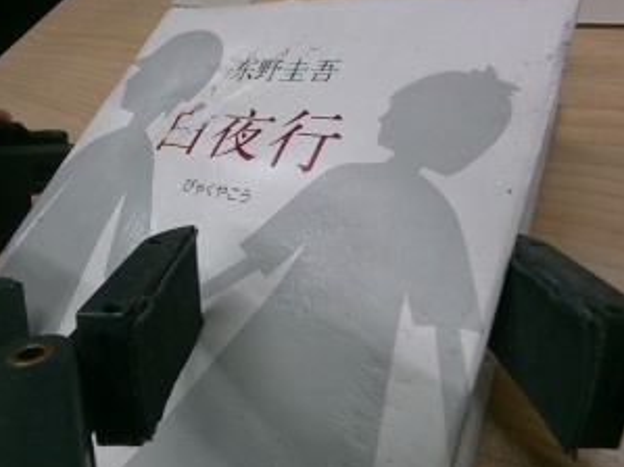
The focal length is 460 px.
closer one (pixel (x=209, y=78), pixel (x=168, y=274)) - pixel (x=168, y=274)
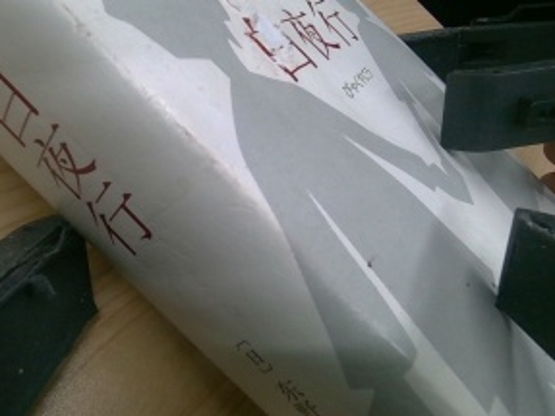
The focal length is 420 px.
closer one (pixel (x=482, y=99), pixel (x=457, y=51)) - pixel (x=482, y=99)
